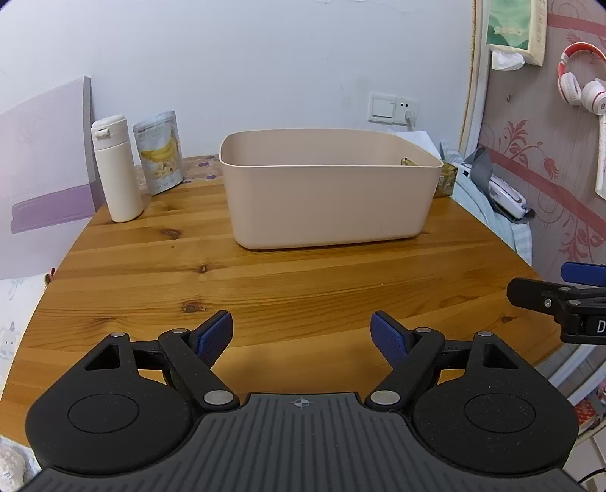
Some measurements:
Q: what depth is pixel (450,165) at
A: roughly 50.3 cm
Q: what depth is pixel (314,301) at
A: roughly 28.6 cm
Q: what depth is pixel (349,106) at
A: roughly 70.9 cm
